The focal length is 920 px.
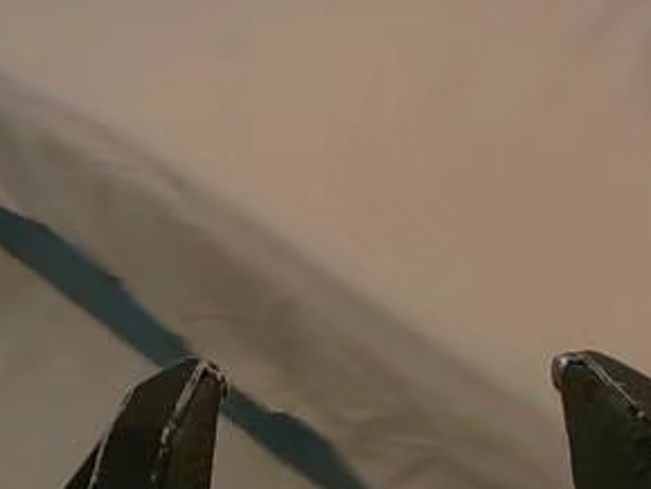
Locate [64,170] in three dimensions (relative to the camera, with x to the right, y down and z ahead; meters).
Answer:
(-0.252, -0.070, 0.907)

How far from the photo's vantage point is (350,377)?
2.351 feet

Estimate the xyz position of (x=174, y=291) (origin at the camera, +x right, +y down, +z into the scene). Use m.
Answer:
(-0.142, 0.047, 0.881)

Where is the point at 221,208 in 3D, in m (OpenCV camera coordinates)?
(-0.083, -0.027, 0.749)

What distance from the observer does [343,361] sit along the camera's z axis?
709mm

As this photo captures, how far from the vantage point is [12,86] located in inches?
36.38

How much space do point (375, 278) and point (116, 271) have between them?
1.274ft

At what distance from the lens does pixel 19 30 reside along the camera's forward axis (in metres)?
0.990

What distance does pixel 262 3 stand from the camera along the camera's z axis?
923 millimetres

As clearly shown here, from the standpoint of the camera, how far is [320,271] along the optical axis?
0.685 m

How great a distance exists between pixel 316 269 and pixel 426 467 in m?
0.179

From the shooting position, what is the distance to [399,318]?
642 millimetres

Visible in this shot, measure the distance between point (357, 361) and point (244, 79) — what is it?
11.56 inches

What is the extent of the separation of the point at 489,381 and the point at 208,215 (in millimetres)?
281

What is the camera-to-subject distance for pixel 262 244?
72.3 centimetres

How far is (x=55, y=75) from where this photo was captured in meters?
0.909
